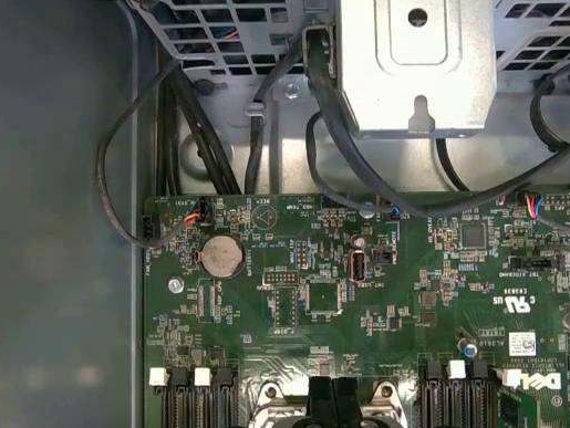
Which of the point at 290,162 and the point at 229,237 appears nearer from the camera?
the point at 229,237

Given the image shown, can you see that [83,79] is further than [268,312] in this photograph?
No

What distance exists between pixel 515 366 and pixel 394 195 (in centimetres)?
10.9

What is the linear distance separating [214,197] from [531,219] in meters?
0.16

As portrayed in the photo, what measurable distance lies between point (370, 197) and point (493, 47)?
0.09 meters

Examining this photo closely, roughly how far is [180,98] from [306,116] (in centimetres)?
6.5

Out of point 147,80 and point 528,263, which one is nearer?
point 528,263

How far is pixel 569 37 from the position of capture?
0.18 metres

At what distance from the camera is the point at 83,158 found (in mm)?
172

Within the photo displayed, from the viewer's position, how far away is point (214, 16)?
0.17 m

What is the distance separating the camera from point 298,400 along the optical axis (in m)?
0.21

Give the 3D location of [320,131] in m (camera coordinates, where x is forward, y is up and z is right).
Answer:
(0.233, 0.044, 0.019)

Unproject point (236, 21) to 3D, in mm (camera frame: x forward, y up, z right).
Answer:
(176, 76, -19)

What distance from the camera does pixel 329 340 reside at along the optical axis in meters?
0.21

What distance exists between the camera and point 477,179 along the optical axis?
22.4 centimetres

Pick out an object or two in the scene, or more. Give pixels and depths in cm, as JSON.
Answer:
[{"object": "motherboard", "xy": [400, 299], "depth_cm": 21.0}]

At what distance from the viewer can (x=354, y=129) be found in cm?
14.2

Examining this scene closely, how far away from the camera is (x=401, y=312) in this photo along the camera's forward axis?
0.686ft
